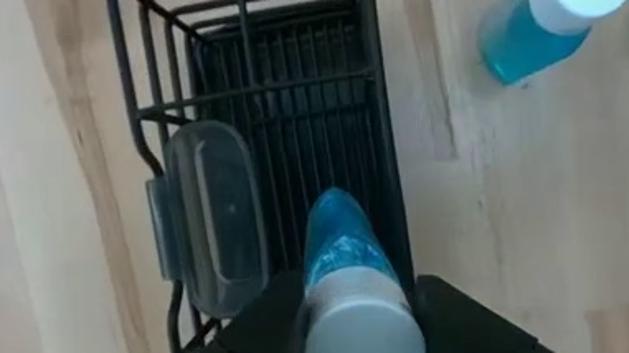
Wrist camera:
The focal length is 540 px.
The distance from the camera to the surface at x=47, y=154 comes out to twenty-seven centimetres.
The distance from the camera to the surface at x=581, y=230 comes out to twenty-five centimetres.
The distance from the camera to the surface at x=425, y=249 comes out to twenty-six centimetres.
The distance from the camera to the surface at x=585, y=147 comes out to twenty-five centimetres.
